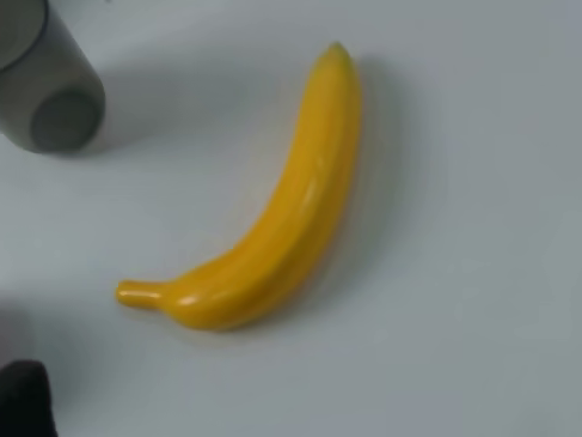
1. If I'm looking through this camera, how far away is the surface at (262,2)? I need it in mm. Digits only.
473
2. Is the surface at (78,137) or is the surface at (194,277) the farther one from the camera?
surface at (78,137)
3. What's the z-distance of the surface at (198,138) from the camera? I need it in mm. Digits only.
441
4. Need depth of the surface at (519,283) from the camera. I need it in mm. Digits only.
385
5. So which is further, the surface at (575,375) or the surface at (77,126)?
surface at (77,126)
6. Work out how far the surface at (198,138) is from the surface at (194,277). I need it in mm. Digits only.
100
